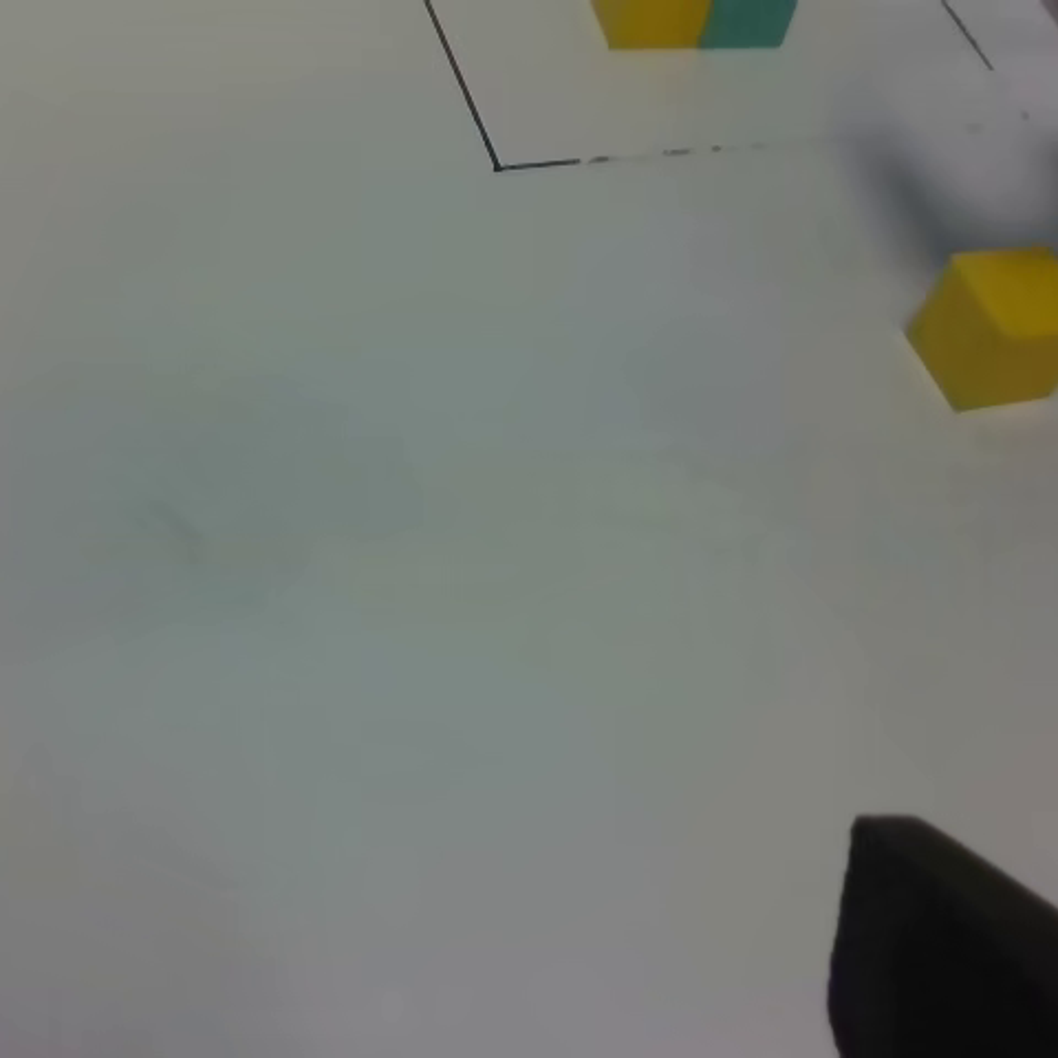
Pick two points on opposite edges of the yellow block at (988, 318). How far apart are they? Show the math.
Real size ≈ 5.1 cm
Edges: (983, 252), (995, 403)
Apparent size = √((995 - 983)² + (403 - 252)²) = 151 px
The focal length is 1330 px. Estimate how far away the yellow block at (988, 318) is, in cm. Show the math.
Depth = focal length · real size / apparent size = 1330 · 5.1 / 151 = 44.9 cm
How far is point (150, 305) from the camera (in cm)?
45.6
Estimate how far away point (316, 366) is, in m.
0.447
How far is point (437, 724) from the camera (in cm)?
37.5
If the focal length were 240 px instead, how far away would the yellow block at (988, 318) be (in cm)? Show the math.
Depth = focal length · real size / apparent size = 240 · 5.1 / 151 = 8.1 cm
